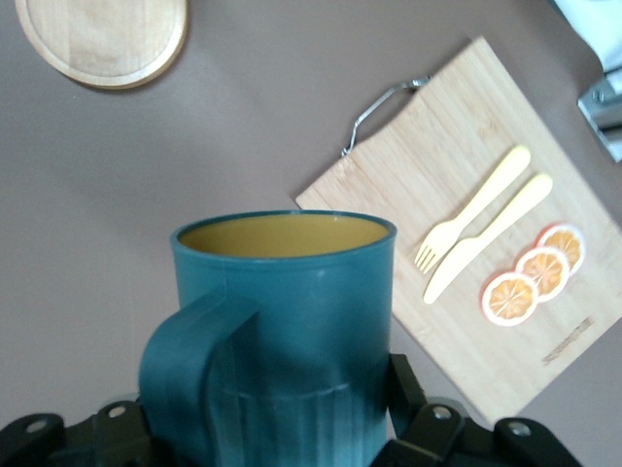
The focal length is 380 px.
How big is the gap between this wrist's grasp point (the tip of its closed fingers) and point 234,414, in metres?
0.064

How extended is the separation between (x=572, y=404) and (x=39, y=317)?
569mm

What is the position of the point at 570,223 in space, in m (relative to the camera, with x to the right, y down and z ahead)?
(0.266, -0.015, 0.387)

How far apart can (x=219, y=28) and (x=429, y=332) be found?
1.159ft

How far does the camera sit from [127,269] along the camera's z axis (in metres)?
0.352

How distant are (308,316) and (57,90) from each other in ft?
1.171

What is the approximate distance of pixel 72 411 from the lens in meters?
0.357

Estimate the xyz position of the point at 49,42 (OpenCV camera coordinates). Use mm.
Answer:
(-226, -167, 319)

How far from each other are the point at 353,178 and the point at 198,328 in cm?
28.5

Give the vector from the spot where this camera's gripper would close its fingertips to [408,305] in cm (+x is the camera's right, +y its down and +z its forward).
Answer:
(10.4, 0.6, 21.0)

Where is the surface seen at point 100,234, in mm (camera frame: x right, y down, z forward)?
(-197, -3, 346)

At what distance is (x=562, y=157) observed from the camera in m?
0.380

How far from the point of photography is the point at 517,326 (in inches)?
15.40

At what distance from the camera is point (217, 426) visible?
0.347 feet

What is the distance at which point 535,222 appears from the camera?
382 mm

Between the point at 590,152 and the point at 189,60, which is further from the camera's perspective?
the point at 590,152

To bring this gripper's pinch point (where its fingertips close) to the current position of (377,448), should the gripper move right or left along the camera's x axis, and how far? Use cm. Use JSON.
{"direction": "right", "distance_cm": 3.3}

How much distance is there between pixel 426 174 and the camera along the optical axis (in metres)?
0.363

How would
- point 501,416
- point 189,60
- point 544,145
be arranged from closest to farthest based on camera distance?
point 189,60, point 544,145, point 501,416

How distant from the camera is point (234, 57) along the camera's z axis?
1.138ft

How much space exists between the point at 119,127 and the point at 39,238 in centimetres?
12.4

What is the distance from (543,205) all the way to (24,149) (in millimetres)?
496

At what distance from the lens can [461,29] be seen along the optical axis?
0.370 meters

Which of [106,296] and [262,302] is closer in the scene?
[262,302]

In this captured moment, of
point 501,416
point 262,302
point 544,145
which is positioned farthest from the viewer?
point 501,416

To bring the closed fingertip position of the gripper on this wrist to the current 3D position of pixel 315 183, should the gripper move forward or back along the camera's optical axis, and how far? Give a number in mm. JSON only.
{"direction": "forward", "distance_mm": 186}
